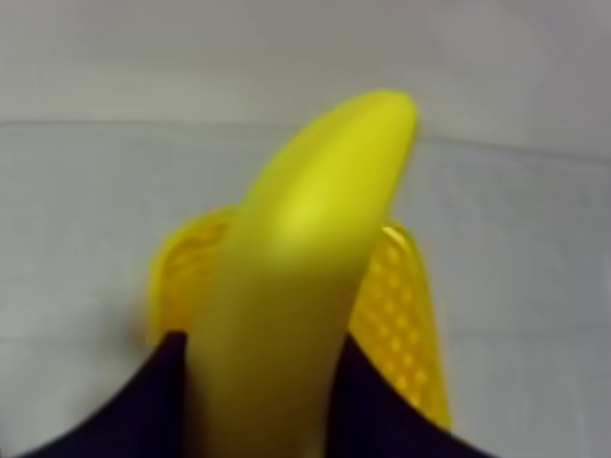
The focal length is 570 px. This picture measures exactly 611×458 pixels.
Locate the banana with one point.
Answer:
(298, 263)

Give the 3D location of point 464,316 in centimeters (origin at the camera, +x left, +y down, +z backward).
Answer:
(-14.0, 7.6, -48.2)

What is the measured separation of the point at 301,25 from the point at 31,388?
35.6 cm

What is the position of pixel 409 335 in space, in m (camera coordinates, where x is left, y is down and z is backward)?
(-0.072, 0.074, -0.388)

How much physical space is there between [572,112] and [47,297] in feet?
1.736

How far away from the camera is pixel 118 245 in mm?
450

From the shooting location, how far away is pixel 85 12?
1.313 feet

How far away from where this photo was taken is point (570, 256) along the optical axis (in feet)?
1.737

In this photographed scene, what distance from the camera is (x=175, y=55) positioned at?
0.448 m

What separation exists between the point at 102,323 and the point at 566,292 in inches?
16.63

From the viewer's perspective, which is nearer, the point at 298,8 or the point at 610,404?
the point at 298,8

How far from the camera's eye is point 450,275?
1.627 feet

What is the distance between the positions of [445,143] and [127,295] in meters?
0.335

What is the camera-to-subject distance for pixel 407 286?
0.391 m

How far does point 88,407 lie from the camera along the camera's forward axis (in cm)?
39.4

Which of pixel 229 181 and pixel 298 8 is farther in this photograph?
pixel 229 181

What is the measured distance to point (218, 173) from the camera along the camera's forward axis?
49.3 cm

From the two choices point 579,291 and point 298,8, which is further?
point 579,291
